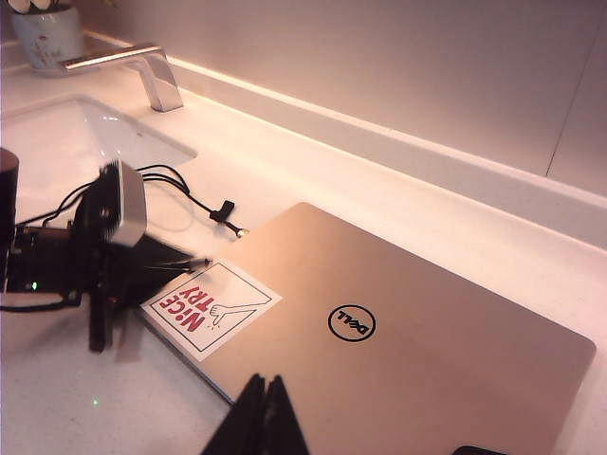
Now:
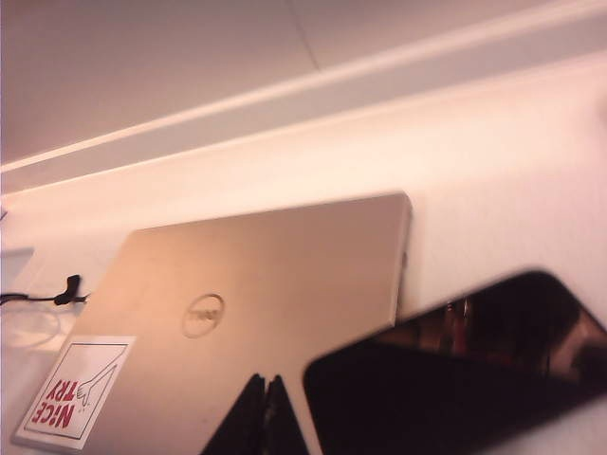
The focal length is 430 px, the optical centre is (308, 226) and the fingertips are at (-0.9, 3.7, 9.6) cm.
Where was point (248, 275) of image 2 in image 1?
[406, 316]
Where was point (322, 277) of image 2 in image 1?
[484, 370]
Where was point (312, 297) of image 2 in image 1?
[467, 381]
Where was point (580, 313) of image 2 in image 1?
out of view
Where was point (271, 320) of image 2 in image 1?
[419, 374]
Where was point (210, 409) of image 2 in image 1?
[337, 414]
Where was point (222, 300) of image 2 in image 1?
[374, 321]
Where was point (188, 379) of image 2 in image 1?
[321, 370]
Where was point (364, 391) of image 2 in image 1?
out of view
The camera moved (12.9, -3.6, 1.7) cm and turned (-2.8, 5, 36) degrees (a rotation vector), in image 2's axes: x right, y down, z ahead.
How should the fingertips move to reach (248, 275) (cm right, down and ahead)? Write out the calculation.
In image 1: (406, 316)
Lens distortion: small
Without the rotation = (406, 316) rotated by (2.8, -5, -36) degrees = (396, 233)
Parallax in x = 396 - 248 = 148 px
Pixels from centre = 396 - 308 = 88 px
Depth = (focal length * move right - pixels from centre * move ahead) / parallax = (430 * 12.9 - 88 * 1.7) / 148 = (5547 - 149.6) / 148 = 5397.4 / 148 = 36.5 cm
Right of the camera = (x - centre x) * depth / focal length = (248 - 308) * 36.5 / 430 = -5.1 cm
Down from the camera = (y - centre y) * depth / focal length = (275 - 226) * 36.5 / 430 = 4.2 cm
Offset = (right, down, depth) - fingertips = (-5.1, 4.2, 36.5) - (-0.9, 3.7, 9.6) = (-4.2, 0.5, 26.9) cm
Between the fingers? no
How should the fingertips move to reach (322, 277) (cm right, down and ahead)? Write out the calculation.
In image 1: (484, 370)
Lens distortion: small
Without the rotation = (484, 370) rotated by (2.8, -5, -36) degrees = (484, 230)
Parallax in x = 484 - 322 = 162 px
Pixels from centre = 484 - 308 = 176 px
Depth = (focal length * move right - pixels from centre * move ahead) / parallax = (430 * 12.9 - 176 * 1.7) / 162 = (5547 - 299.2) / 162 = 5247.8 / 162 = 32.4 cm
Right of the camera = (x - centre x) * depth / focal length = (322 - 308) * 32.4 / 430 = 1.1 cm
Down from the camera = (y - centre y) * depth / focal length = (277 - 226) * 32.4 / 430 = 3.8 cm
Offset = (right, down, depth) - fingertips = (1.1, 3.8, 32.4) - (-0.9, 3.7, 9.6) = (2.0, 0.1, 22.8) cm
Between the fingers? no
